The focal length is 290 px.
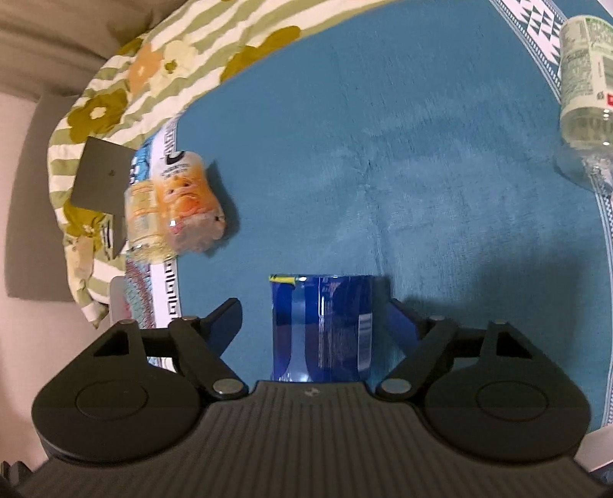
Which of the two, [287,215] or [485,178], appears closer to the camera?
[485,178]

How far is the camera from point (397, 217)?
0.605 feet

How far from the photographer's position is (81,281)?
0.83 metres

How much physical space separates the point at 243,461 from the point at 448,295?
0.526 ft

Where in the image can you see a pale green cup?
(584,80)

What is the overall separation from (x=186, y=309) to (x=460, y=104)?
12.50 inches

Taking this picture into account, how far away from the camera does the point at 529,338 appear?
0.13 meters

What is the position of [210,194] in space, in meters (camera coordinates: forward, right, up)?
(0.241, -0.089, 0.039)

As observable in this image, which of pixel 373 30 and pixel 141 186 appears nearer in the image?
pixel 373 30

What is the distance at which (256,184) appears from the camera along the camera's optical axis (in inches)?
9.73

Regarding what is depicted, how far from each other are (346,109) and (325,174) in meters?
0.06

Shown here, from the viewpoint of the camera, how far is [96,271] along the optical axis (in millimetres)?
831

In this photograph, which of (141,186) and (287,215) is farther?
(141,186)

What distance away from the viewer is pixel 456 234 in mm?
164

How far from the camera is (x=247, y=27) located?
56.7 centimetres

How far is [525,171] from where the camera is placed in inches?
5.59

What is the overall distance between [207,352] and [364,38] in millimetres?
262

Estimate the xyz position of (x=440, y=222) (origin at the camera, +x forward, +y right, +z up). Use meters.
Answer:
(0.170, 0.083, 0.010)
